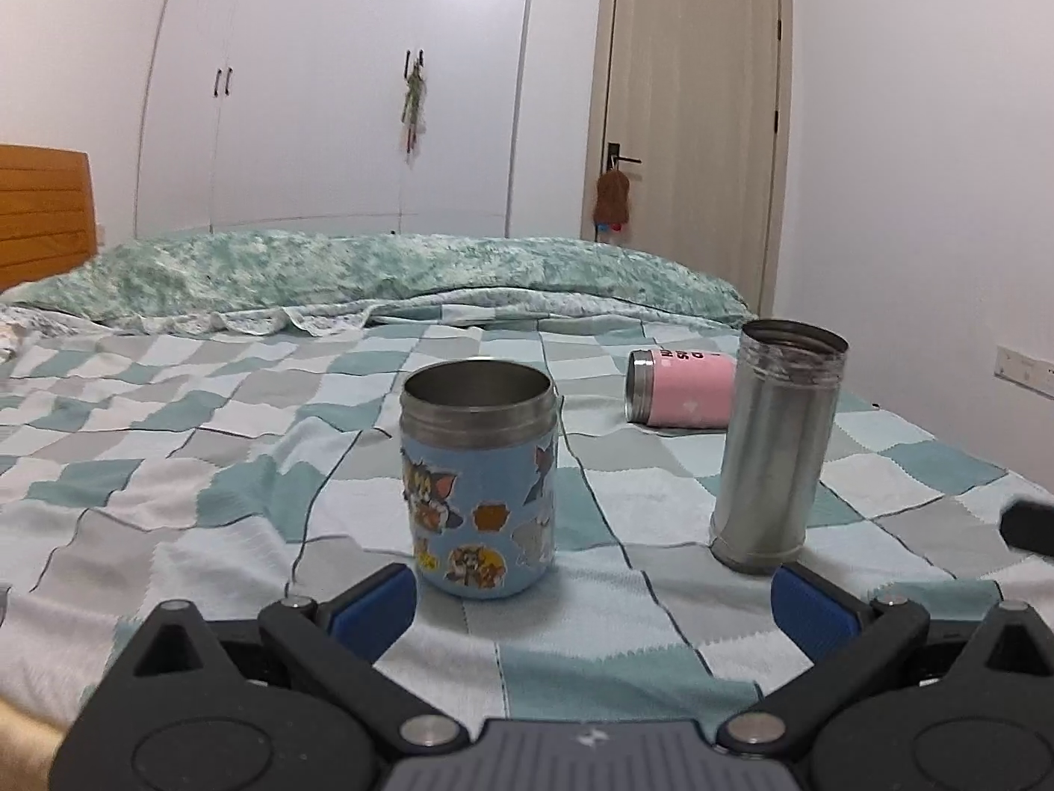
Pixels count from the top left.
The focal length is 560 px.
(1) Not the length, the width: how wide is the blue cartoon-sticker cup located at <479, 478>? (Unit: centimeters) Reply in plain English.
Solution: The estimated width of the blue cartoon-sticker cup located at <479, 478> is 7.6 cm.
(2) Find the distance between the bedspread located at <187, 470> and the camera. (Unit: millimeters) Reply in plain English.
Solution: The bedspread located at <187, 470> appears at a camera distance of 356 mm.
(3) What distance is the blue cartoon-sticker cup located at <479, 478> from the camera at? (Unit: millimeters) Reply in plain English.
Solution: The range from the camera to the blue cartoon-sticker cup located at <479, 478> is 254 mm.
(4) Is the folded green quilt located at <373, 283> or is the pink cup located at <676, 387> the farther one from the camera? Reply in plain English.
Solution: In terms of distance to the camera, between the folded green quilt located at <373, 283> and the pink cup located at <676, 387> the larger belongs to the folded green quilt.
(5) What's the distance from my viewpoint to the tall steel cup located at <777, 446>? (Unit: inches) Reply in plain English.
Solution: Measured from the camera, the tall steel cup located at <777, 446> is 11.8 in away.
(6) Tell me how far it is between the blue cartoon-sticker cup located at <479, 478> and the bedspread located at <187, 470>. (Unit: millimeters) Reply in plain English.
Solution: Going straight from the blue cartoon-sticker cup located at <479, 478> to the bedspread located at <187, 470> covers 289 mm.
